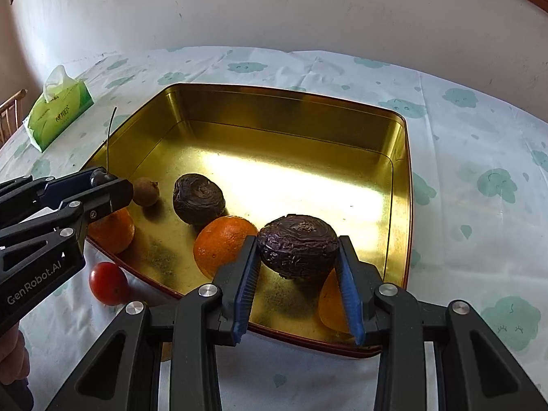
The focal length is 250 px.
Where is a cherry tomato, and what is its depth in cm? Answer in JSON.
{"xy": [109, 283], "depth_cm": 11.6}
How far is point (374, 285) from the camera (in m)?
0.078
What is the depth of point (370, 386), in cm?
10.1
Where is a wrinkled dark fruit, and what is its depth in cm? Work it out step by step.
Location: (294, 245)
Edges: (258, 246), (337, 246)
Span in pixels = 337 - 258 = 79 px
Physical span ≈ 3.5 cm
Depth = focal length * physical span / span in pixels = 250 * 3.5 / 79 = 11.1 cm
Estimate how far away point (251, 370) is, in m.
0.110
